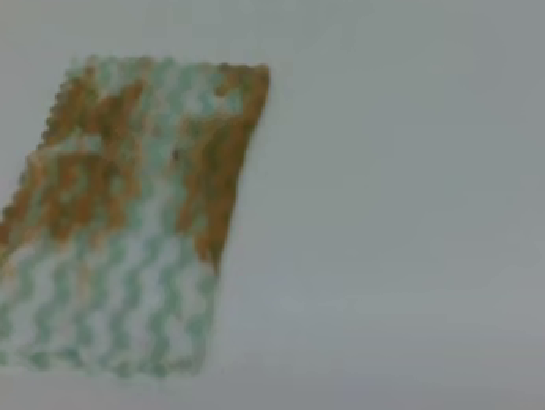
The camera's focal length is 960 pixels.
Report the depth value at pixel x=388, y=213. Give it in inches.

15.7 in

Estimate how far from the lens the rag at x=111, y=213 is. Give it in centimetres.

39.3 cm

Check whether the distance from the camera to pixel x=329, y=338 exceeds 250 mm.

Yes

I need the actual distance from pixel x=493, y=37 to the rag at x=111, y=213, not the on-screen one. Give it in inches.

9.3 in

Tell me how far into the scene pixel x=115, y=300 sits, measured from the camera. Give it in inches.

14.0 in

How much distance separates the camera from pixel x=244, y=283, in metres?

0.365 m

